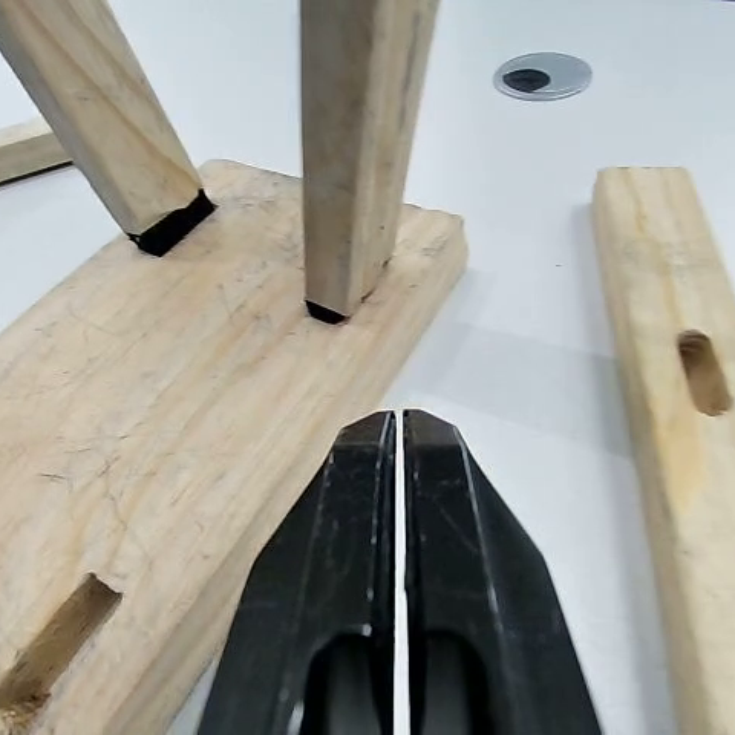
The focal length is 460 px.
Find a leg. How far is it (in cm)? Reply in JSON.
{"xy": [66, 49], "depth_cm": 14.6}
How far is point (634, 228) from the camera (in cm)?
18.5
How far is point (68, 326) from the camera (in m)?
0.181
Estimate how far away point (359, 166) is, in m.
0.121
